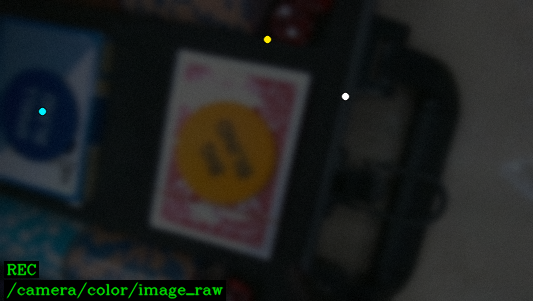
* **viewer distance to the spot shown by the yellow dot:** 18.9 cm
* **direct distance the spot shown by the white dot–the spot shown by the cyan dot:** 15.6 cm
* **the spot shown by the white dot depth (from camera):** 18.2 cm
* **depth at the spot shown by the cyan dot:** 20.6 cm
